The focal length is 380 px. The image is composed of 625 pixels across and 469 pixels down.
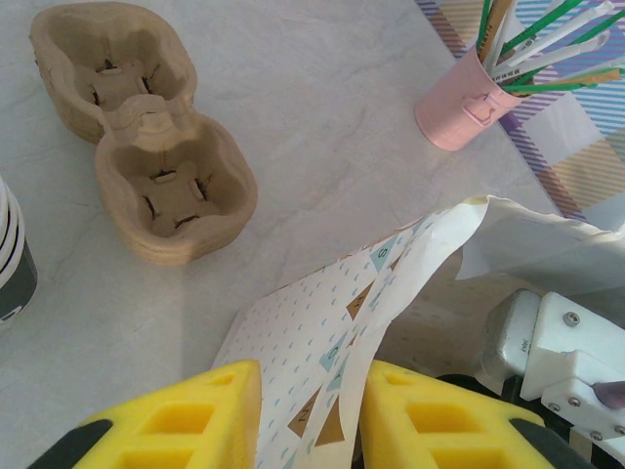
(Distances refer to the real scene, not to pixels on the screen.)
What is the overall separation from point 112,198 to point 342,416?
23.3 centimetres

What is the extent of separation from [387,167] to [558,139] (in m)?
0.358

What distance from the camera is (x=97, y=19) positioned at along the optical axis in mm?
299

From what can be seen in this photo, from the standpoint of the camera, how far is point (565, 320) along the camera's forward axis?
5.92 inches

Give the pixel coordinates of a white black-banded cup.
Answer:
(9, 259)

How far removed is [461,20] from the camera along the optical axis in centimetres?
67.7

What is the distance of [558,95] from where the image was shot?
0.606m

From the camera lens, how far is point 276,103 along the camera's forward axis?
44.6cm

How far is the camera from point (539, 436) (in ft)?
0.191

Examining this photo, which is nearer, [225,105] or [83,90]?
[83,90]

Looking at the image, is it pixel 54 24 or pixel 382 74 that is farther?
pixel 382 74

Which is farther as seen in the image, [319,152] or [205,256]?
[319,152]

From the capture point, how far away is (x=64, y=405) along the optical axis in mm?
270

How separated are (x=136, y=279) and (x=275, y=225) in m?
0.140

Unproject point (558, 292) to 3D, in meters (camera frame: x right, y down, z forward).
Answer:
(0.107, 0.024, 0.162)

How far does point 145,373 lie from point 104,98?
0.744ft

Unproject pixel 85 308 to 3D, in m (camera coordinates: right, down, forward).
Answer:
(-0.173, 0.057, 0.297)

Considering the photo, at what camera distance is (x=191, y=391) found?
0.073 m
